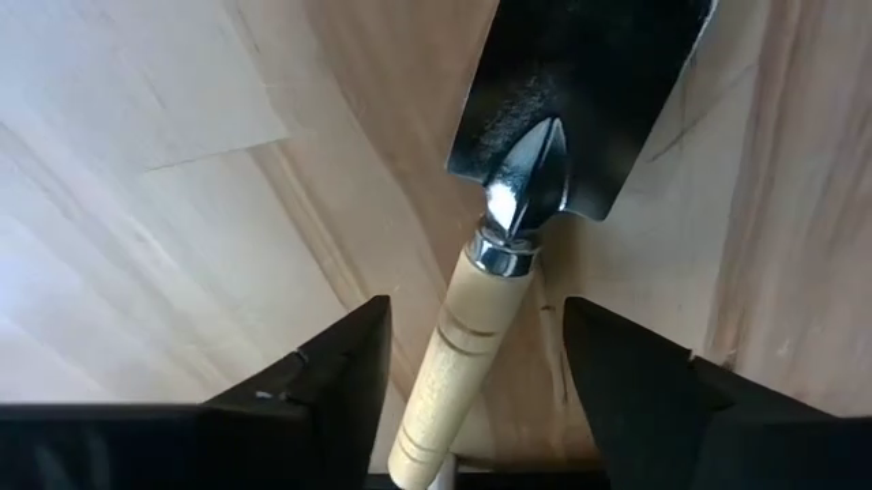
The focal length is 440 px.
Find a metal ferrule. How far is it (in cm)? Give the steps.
Pixel: (500, 257)
Edge pixels: (469, 242), (533, 262)
Span in pixels = sqrt((533 - 469)^2 + (262 - 242)^2) = 67 px
Real span ≈ 1.4 cm
Distance from the camera = focal length * real span / span in pixels = 440 * 1.4 / 67 = 9.2 cm
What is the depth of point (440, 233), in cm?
10.7
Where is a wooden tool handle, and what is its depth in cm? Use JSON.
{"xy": [483, 298], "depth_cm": 9.6}
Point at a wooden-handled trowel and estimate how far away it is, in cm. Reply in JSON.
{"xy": [582, 56], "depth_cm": 6.7}
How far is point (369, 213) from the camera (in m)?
0.10
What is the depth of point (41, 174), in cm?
10.7
